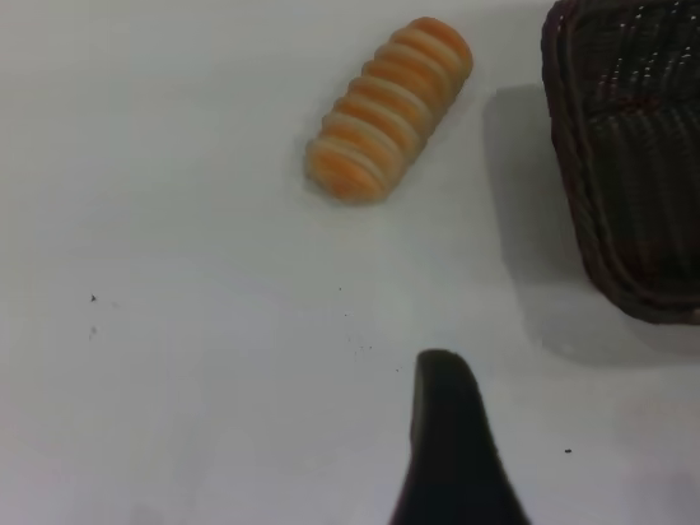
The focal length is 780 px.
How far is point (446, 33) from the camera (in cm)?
53.1
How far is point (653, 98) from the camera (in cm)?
52.9
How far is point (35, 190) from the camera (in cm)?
51.9
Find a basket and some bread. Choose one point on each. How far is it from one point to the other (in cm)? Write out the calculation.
Basket: pixel (619, 46), depth ~ 49.3 cm
Bread: pixel (378, 126), depth ~ 49.6 cm
Gap in the image plane ~ 15.7 cm
Depth gap = 49.6 - 49.3 = 0.3 cm
Distance = sqrt(gap in the image plane**2 + depth gap**2) = sqrt(15.7**2 + 0.3**2) = 15.7 cm
